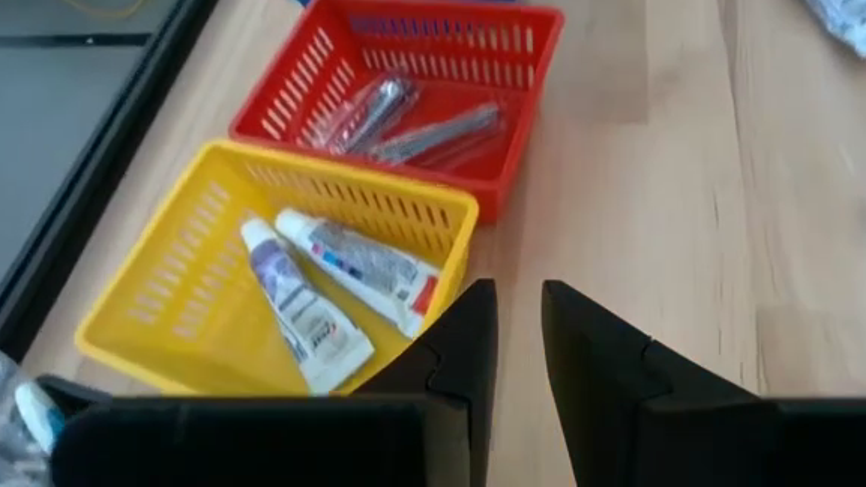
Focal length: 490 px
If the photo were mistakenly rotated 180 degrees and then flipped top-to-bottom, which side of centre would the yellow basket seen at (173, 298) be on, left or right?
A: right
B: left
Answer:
A
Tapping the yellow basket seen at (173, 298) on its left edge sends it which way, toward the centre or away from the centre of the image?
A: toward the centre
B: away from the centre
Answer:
A
